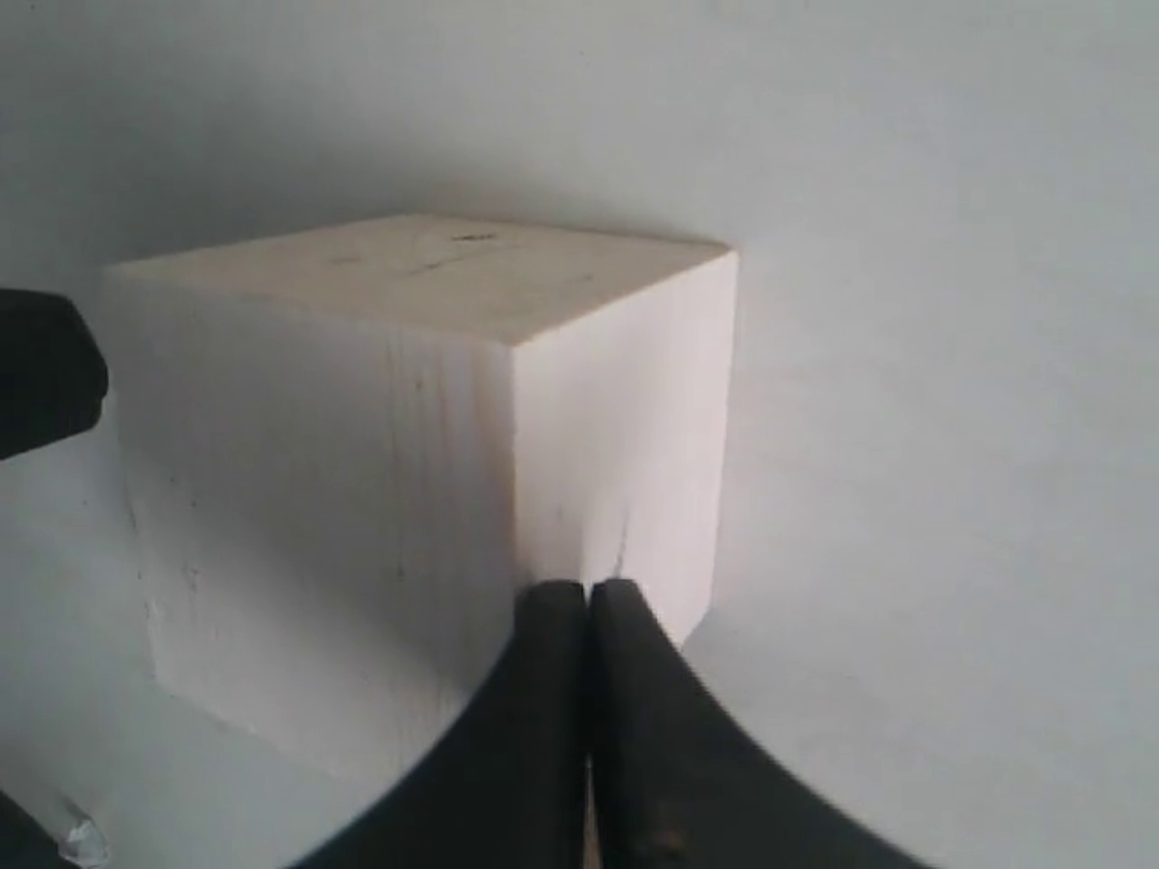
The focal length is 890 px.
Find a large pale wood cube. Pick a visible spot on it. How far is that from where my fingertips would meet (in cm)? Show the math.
Where the fingertips would meet: at (587, 650), depth ~ 12.0 cm
Large pale wood cube: at (395, 420), depth ~ 11.8 cm
Ahead = object depth - fingertip depth = 11.8 - 12.0 = -0.2 cm
Right of the fingertips ~ -2.5 cm
Down from the fingertips ~ -3.1 cm
Straight-line distance = sqrt(ahead**2 + right**2 + down**2) = sqrt((-0.2)**2 + (-2.5)**2 + (-3.1)**2) = 4.0 cm
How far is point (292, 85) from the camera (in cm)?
21.5
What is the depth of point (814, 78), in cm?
15.5
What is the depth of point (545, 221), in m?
0.190
